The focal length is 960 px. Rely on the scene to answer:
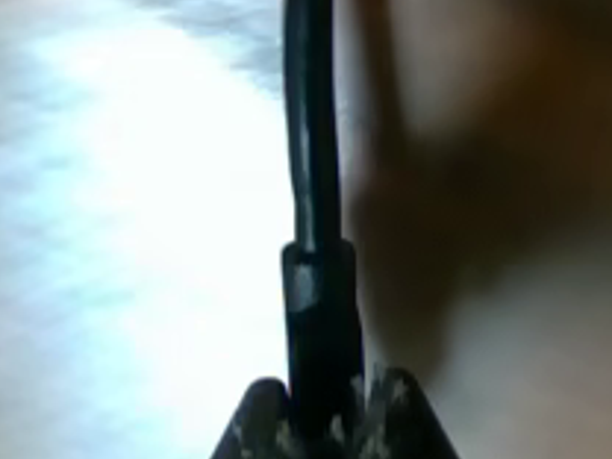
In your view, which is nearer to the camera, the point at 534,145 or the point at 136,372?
the point at 534,145

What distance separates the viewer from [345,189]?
105 millimetres

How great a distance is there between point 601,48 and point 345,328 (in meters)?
0.038

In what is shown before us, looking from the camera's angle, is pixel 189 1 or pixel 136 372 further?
pixel 136 372

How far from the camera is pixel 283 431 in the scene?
0.091 metres

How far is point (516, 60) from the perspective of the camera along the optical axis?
94 mm

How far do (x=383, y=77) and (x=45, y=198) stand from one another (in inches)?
1.73

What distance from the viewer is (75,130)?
0.108m

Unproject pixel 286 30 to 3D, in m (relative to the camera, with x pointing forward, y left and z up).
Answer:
(0.095, 0.002, 0.020)

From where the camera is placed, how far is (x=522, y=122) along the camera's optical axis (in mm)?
97

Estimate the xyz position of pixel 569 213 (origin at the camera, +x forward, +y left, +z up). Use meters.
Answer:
(0.101, -0.028, 0.002)

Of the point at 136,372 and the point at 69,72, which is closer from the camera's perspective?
the point at 69,72

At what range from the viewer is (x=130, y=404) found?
129mm

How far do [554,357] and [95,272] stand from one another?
5.6 cm

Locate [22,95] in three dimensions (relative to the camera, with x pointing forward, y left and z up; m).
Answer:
(0.107, 0.032, 0.015)

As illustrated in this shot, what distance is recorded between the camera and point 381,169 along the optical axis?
0.103 meters

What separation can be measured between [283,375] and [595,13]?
0.189 ft

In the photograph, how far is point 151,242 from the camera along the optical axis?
0.375 feet

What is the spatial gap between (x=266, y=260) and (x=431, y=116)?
0.027 m

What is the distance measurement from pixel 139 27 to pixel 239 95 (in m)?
0.013

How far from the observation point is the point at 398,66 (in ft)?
0.317
